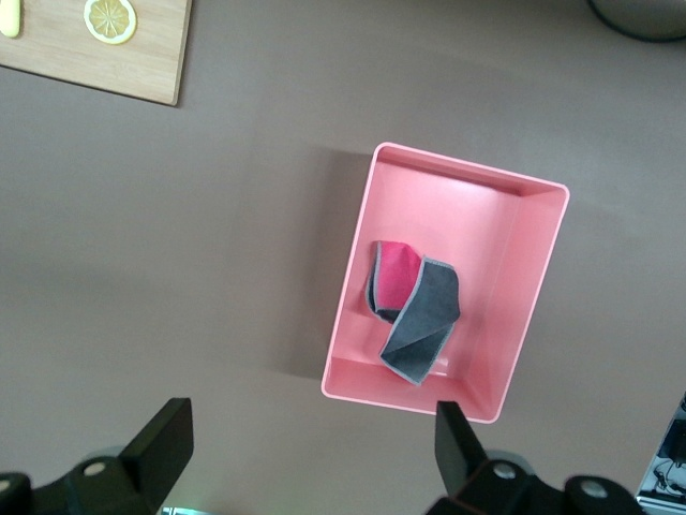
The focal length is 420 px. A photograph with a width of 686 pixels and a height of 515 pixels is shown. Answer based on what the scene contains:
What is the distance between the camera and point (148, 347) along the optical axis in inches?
23.66

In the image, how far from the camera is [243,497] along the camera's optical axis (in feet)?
2.174

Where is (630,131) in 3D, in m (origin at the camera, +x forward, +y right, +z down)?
(0.579, 0.402, -0.180)

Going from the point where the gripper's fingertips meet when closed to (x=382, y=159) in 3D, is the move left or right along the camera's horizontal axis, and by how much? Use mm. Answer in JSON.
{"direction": "right", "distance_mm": 60}

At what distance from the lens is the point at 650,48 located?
0.558 meters

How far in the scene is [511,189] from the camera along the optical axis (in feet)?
1.912

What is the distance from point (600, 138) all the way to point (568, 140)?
0.047 metres

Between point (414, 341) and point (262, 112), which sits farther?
point (414, 341)

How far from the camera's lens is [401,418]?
2.139 ft

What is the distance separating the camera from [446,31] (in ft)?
1.767

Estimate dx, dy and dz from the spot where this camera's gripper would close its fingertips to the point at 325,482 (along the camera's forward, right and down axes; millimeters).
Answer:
(502, -22, 300)

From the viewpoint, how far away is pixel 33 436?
24.37 inches

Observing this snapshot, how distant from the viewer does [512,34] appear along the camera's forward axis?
54.4 cm

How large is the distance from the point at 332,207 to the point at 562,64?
1.199ft

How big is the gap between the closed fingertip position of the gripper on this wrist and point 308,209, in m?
0.434

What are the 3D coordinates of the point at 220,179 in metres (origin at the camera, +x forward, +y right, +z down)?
(0.560, -0.170, -0.108)

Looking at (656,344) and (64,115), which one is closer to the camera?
(64,115)

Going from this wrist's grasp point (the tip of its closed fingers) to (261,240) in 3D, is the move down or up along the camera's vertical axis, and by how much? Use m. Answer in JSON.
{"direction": "up", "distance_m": 0.085}

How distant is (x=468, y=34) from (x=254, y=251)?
40.8 centimetres

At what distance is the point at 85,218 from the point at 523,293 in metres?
0.595

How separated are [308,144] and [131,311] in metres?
0.345

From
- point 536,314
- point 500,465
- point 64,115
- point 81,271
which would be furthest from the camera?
point 536,314

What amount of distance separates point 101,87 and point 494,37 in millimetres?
511

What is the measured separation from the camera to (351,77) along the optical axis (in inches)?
21.39

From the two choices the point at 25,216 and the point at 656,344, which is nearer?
the point at 25,216

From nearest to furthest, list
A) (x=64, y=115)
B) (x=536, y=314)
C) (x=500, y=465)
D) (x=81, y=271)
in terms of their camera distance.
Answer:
(x=500, y=465)
(x=64, y=115)
(x=81, y=271)
(x=536, y=314)

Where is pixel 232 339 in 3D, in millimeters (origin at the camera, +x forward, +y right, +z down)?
(607, -166, 117)
